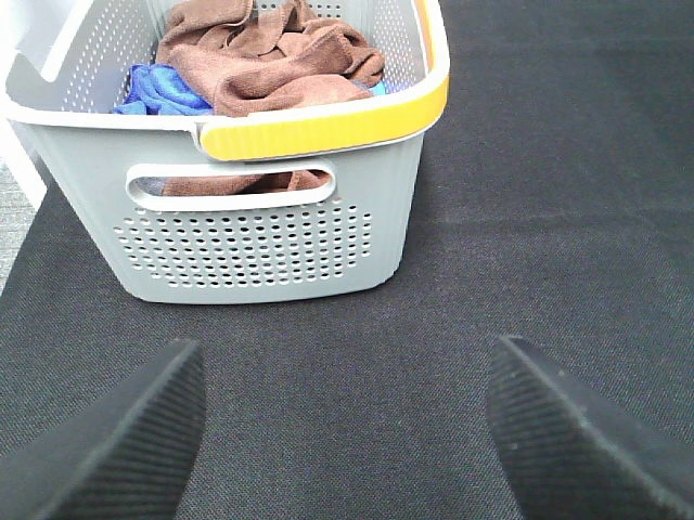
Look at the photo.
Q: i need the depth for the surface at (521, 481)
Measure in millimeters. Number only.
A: 104
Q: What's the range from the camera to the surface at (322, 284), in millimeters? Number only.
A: 411
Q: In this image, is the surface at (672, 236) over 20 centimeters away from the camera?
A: yep
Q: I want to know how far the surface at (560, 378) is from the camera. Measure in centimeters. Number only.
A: 9.7
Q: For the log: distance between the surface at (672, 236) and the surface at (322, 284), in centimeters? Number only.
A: 31.3
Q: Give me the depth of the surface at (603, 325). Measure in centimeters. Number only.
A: 41.7
